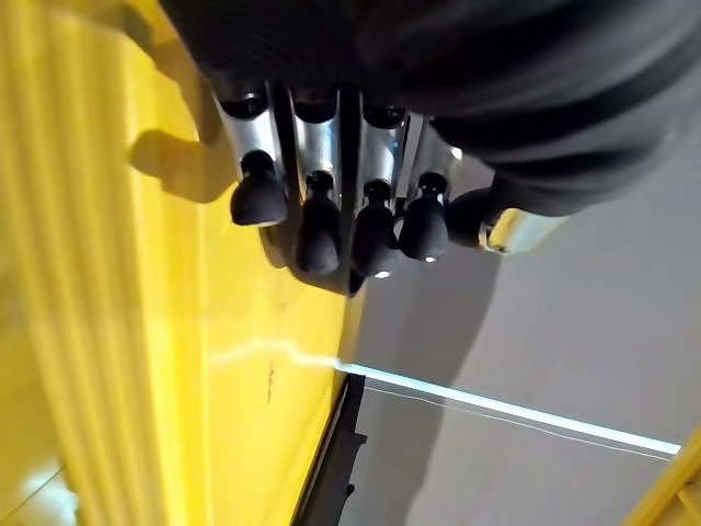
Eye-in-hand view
Q1. With pixel (157, 38) as zero, what's the depth of pixel (83, 446)? Roughly is fine.
A1. 4 cm

Q2. What distance is pixel (173, 422) from the camera at?
[a] 130 cm [b] 62 cm [c] 14 cm [d] 29 cm
A2. c

Q3. Compare the depth of pixel (260, 73) and pixel (153, 464). Which is farther?
[a] pixel (260, 73) [b] pixel (153, 464)
A3. b

